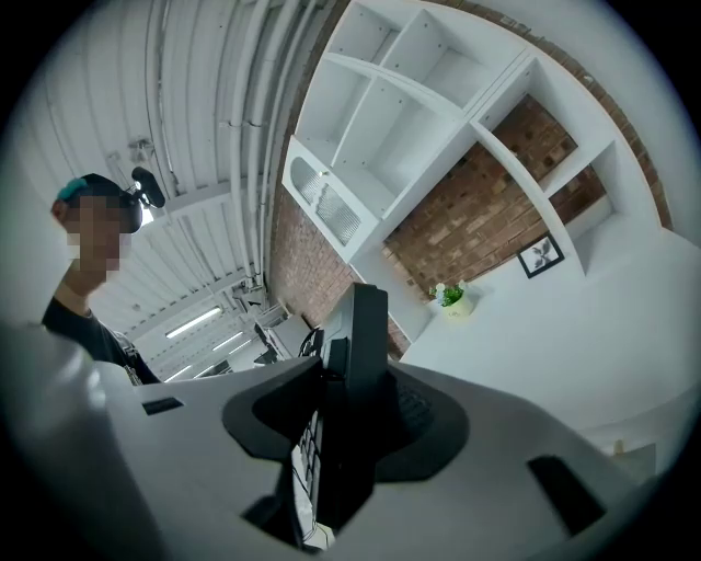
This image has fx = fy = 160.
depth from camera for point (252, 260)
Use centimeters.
Around 265.0 centimeters.

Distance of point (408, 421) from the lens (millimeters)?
Around 64 millimeters.

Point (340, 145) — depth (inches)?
Around 21.3 inches.

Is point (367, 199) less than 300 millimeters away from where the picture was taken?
No.

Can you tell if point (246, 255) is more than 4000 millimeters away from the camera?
No.

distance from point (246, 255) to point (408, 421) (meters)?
Around 2.723 meters.

